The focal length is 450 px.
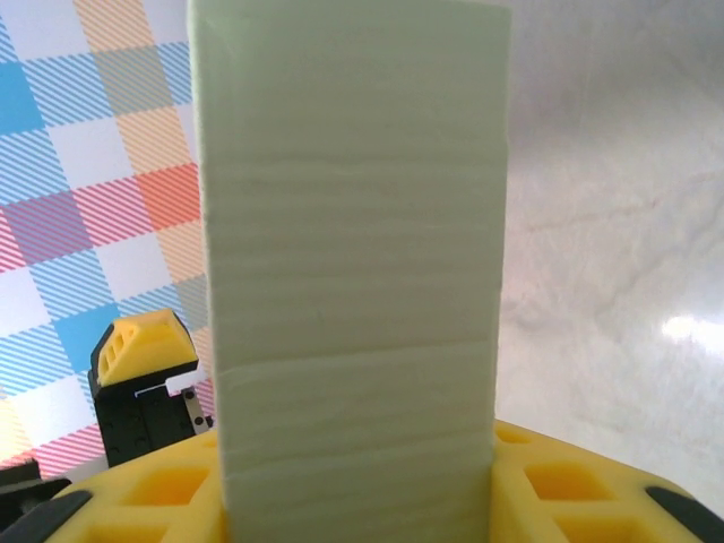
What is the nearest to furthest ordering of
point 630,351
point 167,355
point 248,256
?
point 248,256
point 630,351
point 167,355

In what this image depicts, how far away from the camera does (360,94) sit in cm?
5.6

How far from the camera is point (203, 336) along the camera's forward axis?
735 mm

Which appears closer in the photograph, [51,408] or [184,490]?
[184,490]

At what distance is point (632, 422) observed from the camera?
0.195 metres

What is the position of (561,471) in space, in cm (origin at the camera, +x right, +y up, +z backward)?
(3.2, -3.1, -7.0)

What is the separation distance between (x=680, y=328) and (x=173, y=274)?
68.0 centimetres

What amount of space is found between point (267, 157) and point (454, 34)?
0.029 meters

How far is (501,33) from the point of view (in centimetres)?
5.9

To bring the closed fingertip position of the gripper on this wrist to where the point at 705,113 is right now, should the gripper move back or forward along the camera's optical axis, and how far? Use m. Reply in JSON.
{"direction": "forward", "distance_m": 0.042}

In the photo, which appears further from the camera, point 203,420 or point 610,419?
point 203,420

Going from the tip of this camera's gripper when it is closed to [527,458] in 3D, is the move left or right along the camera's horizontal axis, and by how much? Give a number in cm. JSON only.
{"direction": "right", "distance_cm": 2.6}

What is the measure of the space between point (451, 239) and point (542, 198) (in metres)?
0.159

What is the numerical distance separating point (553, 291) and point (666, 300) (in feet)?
0.174

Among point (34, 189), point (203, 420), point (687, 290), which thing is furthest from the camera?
point (34, 189)

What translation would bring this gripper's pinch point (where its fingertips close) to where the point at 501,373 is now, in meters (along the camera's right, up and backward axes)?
(0.087, -0.027, -0.179)

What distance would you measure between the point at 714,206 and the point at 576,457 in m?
0.116

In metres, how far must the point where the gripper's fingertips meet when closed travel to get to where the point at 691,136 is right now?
0.139

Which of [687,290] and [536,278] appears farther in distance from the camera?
[536,278]

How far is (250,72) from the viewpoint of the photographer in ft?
0.174

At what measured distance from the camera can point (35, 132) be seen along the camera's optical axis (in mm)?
601

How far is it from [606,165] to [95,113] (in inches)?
26.93

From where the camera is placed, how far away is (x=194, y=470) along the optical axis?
2.77 inches

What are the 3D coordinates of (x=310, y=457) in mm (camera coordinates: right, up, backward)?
(-6, -25, -60)

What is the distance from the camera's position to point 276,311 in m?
0.057

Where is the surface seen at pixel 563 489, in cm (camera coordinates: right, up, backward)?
(3.3, -3.4, -6.9)

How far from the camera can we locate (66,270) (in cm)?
63.7
